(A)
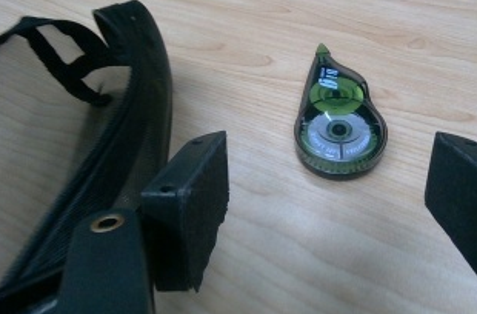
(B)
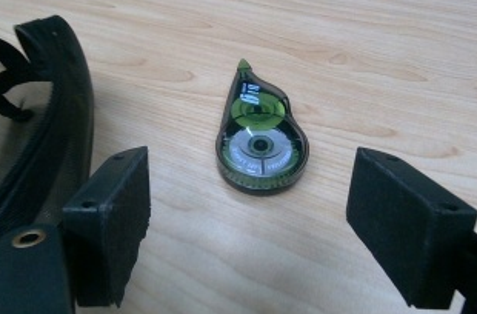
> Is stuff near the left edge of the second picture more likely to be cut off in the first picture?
no
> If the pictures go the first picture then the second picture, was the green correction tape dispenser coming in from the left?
no
